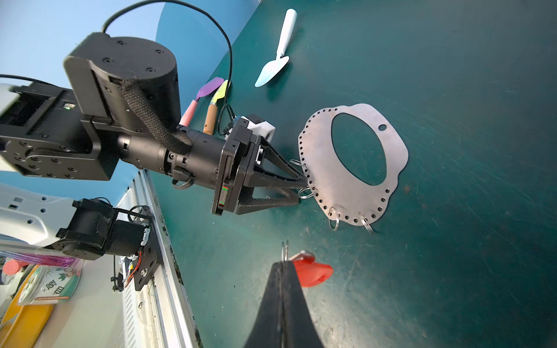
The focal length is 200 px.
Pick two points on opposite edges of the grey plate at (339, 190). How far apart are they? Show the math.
Physical size ≈ 15.7 cm
Edges: (337, 106), (375, 220)
Apparent size = sqrt((375 - 337)^2 + (220 - 106)^2) = 120 px
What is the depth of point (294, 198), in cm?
24.4
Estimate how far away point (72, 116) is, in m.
0.168
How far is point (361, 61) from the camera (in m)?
0.298
